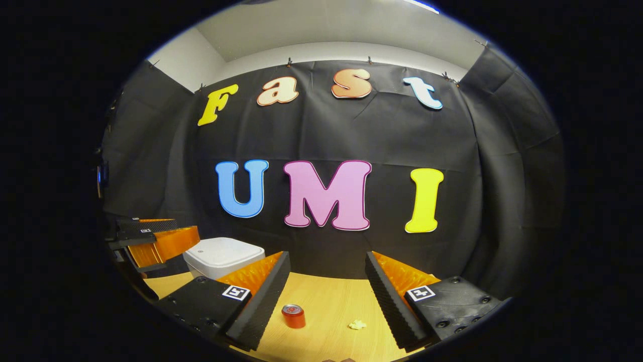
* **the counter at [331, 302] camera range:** 17.3 in
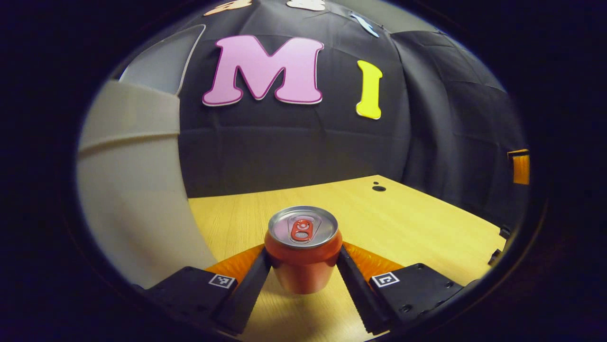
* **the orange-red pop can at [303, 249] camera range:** 3.7 in
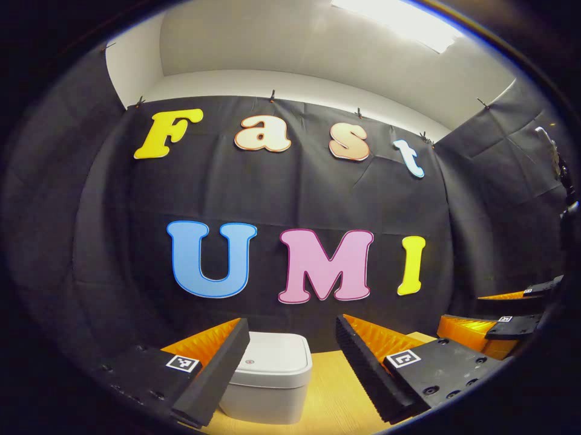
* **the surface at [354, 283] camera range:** 26.5 in
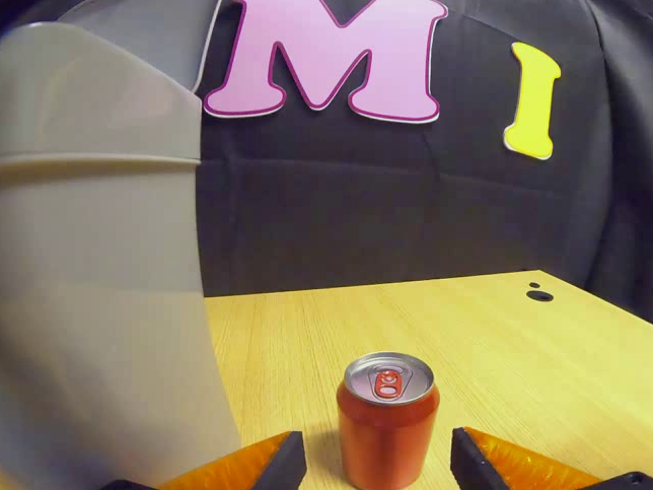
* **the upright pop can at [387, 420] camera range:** 6.3 in
